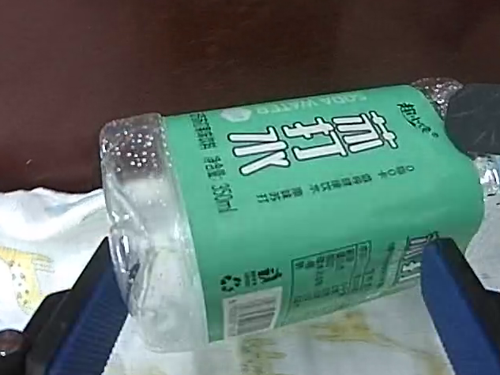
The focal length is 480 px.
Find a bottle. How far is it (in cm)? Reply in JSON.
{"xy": [267, 215], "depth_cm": 10.9}
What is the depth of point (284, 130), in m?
0.123
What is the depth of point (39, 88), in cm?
16.6
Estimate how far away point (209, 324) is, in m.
0.113
